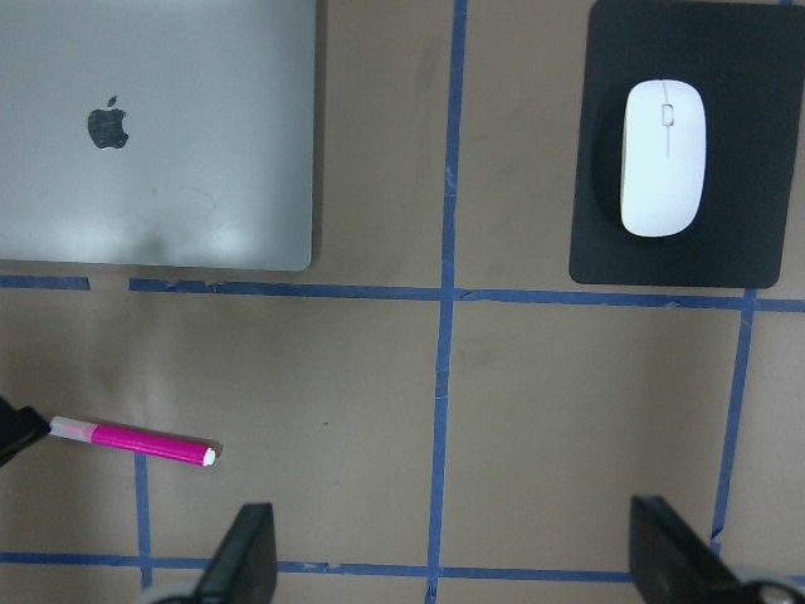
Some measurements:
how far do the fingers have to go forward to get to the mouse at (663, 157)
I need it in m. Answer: It's 0.274 metres.
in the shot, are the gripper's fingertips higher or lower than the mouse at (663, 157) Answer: The gripper's fingertips are lower in the shot.
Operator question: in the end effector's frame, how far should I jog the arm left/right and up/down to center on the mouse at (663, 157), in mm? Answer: It's 172 millimetres to the right and 131 millimetres up in the gripper's frame.
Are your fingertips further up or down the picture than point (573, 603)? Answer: In the picture, the fingertips appear further up.
